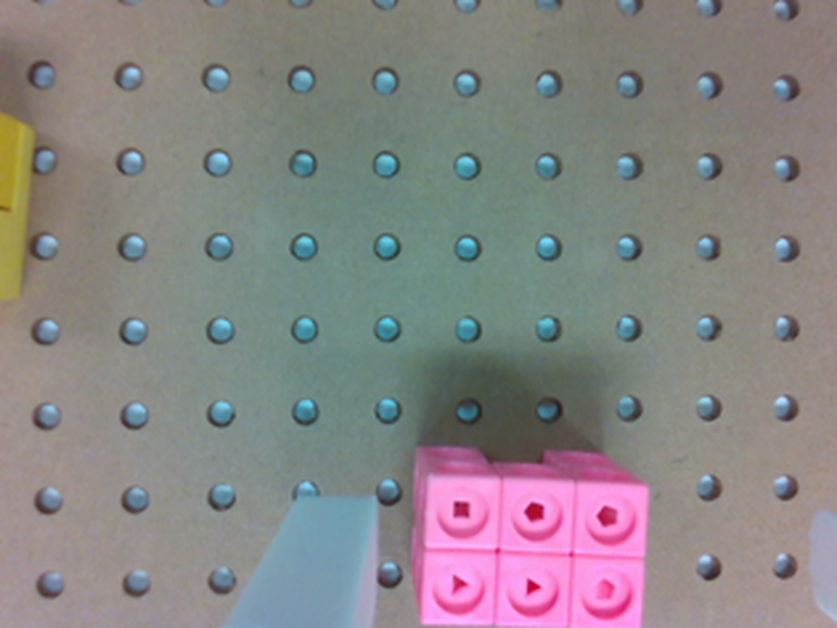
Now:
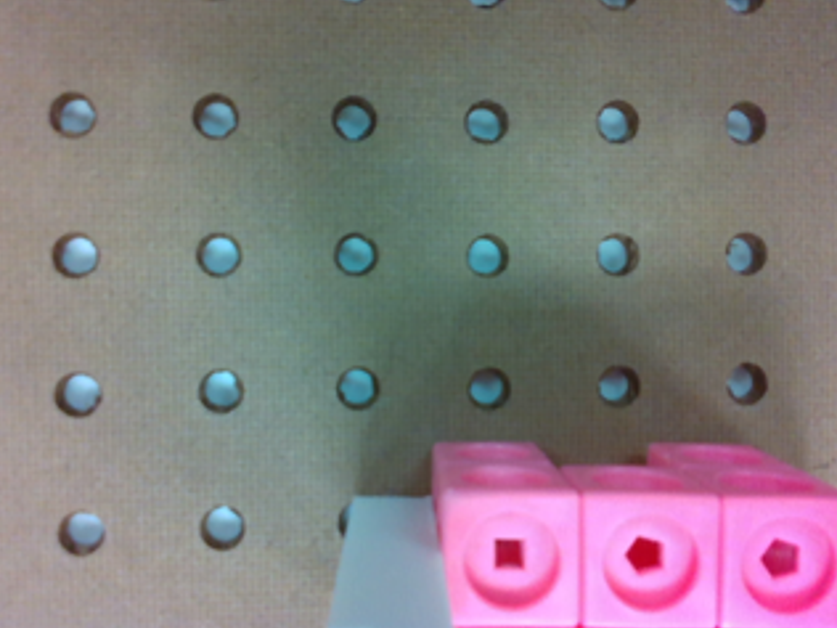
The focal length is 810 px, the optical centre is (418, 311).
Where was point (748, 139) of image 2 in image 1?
[631, 256]
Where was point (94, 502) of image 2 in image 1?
[229, 478]
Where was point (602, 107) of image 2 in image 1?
[540, 237]
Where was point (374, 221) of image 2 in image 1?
[399, 309]
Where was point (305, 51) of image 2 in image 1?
[358, 206]
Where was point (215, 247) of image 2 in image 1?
[302, 324]
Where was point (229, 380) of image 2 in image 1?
[310, 405]
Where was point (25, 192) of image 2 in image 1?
[190, 293]
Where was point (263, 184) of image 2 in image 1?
[332, 287]
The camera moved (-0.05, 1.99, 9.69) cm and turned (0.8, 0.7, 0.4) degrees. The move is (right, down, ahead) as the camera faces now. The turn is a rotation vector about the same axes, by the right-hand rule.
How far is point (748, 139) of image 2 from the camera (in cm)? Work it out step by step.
Match in image 1: (631, 256)
Lens distortion: small
With the camera's turn undone = (631, 256) rotated by (-0.8, -0.7, -0.4) degrees = (620, 266)
Shift in x = 620 - 748 = -128 px
Pixels from centre = 620 - 418 = 202 px
Depth = (focal length * move right - pixels from centre * move ahead) / shift = (810 * (-0.05) - 202 * 9.69) / (-128) = (-40.5 - 1957.38) / (-128) = -1997.88 / (-128) = 15.6 cm
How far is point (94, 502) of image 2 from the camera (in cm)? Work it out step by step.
Match in image 1: (229, 478)
Lens distortion: small
With the camera's turn undone = (229, 478) rotated by (-0.8, -0.7, -0.4) degrees = (219, 492)
Shift in x = 219 - 94 = 125 px
Pixels from centre = 219 - 418 = -199 px
Depth = (focal length * move right - pixels from centre * move ahead) / shift = (810 * (-0.05) - (-199) * 9.69) / 125 = (-40.5 - (-1928.31)) / 125 = 1887.81 / 125 = 15.1 cm
